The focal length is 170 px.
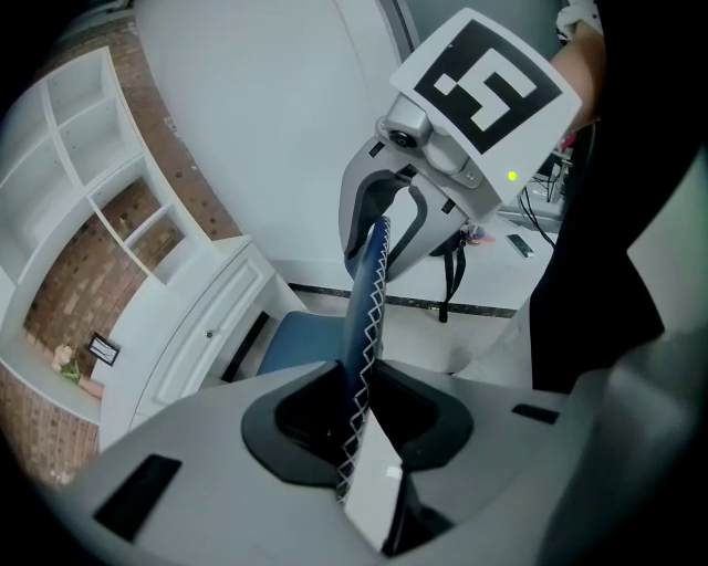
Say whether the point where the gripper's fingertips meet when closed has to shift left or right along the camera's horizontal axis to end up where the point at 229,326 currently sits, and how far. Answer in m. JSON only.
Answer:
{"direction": "left", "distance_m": 0.386}

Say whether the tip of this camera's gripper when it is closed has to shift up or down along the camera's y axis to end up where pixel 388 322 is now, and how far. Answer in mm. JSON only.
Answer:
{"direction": "down", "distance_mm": 195}

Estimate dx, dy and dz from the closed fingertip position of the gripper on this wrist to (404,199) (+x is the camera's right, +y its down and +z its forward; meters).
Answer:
(0.174, -0.336, 0.421)

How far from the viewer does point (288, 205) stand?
729 mm

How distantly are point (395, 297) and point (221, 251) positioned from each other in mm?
881

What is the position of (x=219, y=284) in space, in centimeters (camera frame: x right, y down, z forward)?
(-38.1, 1.1, 40.8)

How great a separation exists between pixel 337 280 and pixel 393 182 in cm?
93.7

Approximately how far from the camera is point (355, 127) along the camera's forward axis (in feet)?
1.305

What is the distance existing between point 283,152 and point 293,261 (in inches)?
26.64

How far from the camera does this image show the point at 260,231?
962 millimetres

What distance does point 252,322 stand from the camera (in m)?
1.154

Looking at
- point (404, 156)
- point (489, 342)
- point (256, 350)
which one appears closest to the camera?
point (404, 156)

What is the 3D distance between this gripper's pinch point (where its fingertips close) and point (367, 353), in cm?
1.6

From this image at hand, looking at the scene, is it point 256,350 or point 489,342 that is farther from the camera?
point 256,350

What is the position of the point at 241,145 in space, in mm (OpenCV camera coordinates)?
(-482, -595, 530)

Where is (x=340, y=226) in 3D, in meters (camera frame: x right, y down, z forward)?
(-0.011, -0.054, 0.158)

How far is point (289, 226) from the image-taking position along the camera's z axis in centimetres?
83.5

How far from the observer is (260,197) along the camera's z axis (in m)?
0.746

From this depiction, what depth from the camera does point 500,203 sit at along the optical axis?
0.252 ft

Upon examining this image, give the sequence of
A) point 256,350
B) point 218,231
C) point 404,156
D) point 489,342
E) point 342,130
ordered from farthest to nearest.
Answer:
point 256,350 → point 218,231 → point 489,342 → point 342,130 → point 404,156

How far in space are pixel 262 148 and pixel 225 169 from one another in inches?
13.29

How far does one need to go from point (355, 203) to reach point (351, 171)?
0.028 metres

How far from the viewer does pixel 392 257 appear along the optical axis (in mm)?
147

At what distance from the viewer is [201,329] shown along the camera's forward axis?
1.184ft

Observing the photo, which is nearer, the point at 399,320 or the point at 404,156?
the point at 404,156

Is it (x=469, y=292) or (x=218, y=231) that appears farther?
(x=218, y=231)

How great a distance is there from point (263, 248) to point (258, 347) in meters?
0.739
